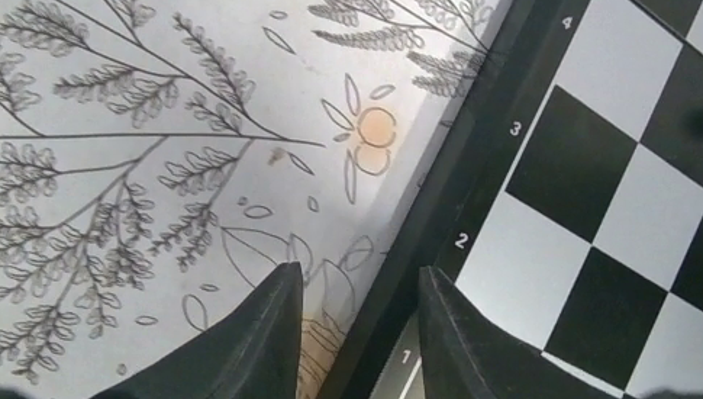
[request] please estimate depth for the spot at (632,154)
Tell me briefly.
[reply] It's roughly 170 mm from the lens.
[request] Let me check the distance from the spot at (255,341) to the spot at (632,154). Tell me briefly.
[reply] Approximately 124 mm.
[request] Compute the depth of the spot at (566,99) in camera coordinates. Tell me briefly.
[reply] Around 163 mm.
[request] What's the distance between the spot at (350,167) and the spot at (566,99)? Tell me briefly.
[reply] approx 60 mm
[request] How far is the spot at (516,38) from me, looking through this camera? Tell me briefly.
[reply] Somewhere near 166 mm.
[request] How far would I have to move to get from the spot at (113,319) to the spot at (516,38) in a straight line? Tell me briefly.
[reply] It's about 124 mm.
